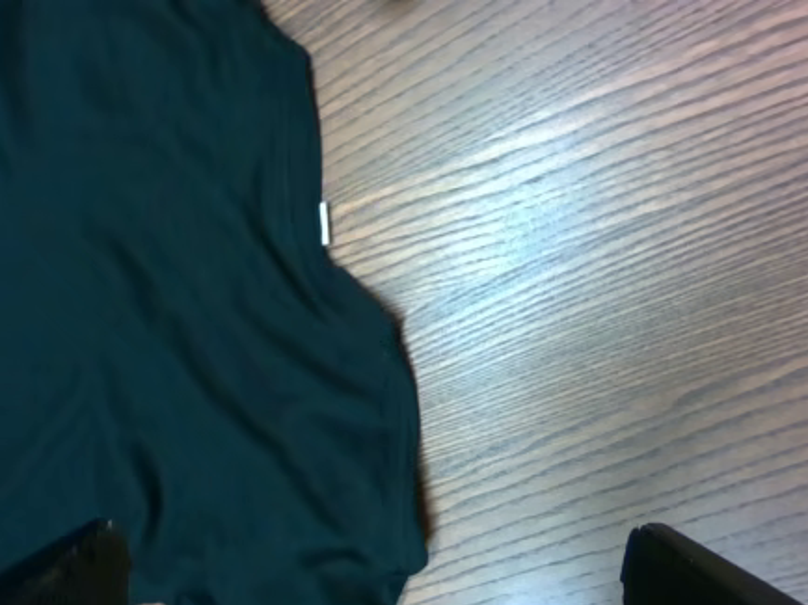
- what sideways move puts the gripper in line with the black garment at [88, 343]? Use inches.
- left: 8.1 in
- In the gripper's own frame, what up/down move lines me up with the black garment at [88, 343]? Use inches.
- down: 4.5 in
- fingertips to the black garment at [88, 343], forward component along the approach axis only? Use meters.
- approximately 0.314 m
